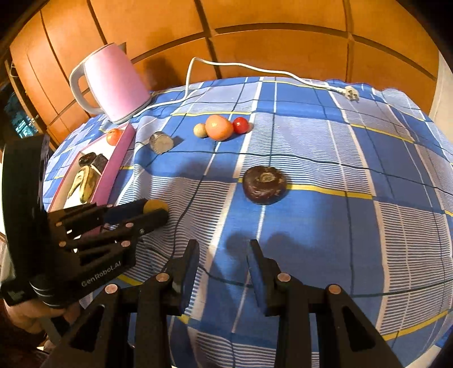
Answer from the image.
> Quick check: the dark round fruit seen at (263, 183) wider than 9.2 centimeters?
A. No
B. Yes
A
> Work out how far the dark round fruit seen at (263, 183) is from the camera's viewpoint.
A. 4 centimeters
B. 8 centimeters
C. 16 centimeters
C
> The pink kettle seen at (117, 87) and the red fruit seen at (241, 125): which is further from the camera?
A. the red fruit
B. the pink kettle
B
